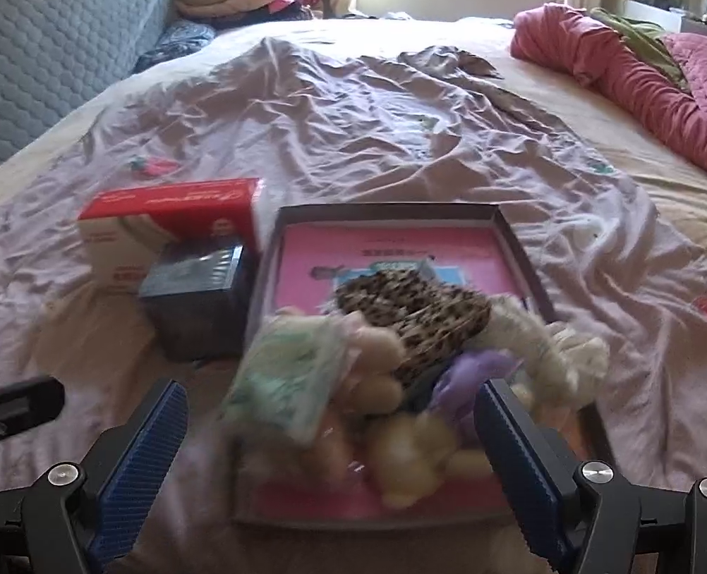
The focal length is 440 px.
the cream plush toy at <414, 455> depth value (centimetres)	22.4
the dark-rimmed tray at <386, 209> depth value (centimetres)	43.2
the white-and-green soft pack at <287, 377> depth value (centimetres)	22.4
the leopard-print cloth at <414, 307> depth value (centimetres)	29.2
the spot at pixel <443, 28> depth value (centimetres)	145.5
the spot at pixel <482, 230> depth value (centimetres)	43.3
